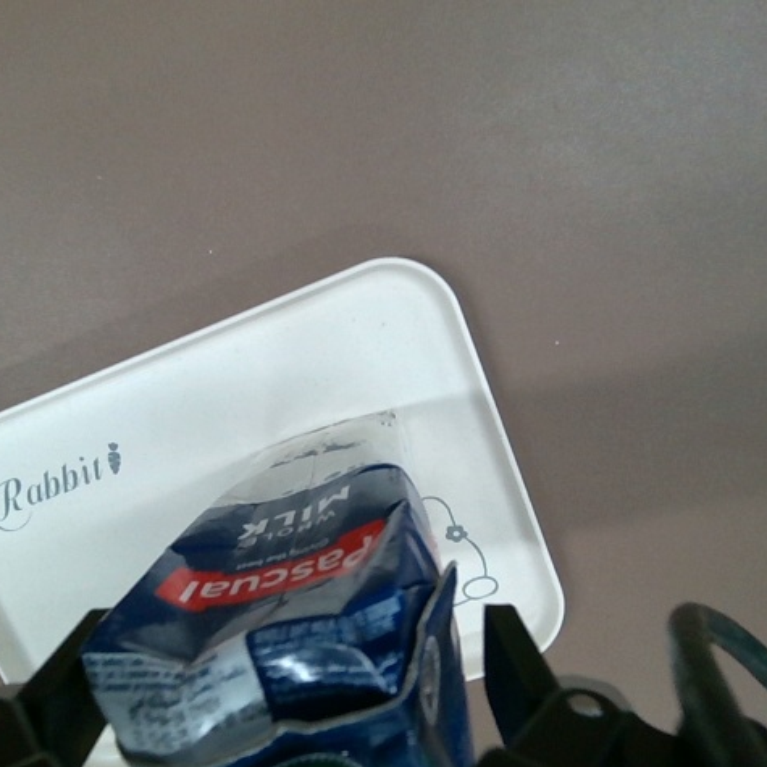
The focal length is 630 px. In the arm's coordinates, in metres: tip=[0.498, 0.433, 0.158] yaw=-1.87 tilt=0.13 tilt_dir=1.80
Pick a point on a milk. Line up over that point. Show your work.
Milk: at (278, 599)
Going straight down, the gripper lands at: (303, 617)
Gap right in the image ≈ 0.002 m
Gap up in the image ≈ 0.025 m
Image right, in the arm's axes = (cos(yaw), sin(yaw)) = (cos(-1.87), sin(-1.87)) = (-0.295, -0.956)
Image up, in the arm's axes = (-sin(yaw), cos(yaw)) = (0.956, -0.295)
Move = gap right × image right + gap up × image up = 0.002 × (-0.295, -0.956) + 0.025 × (0.956, -0.295) = (0.023, -0.009) m
Goal = tip + move = (0.498, 0.433) + (0.023, -0.009) = (0.521, 0.424) m
Length of the move = √(0.023² + (-0.009)²) = 0.025 m
Lined up before the move (within 0.02 m)? 0.025 ≥ 0.02, so no
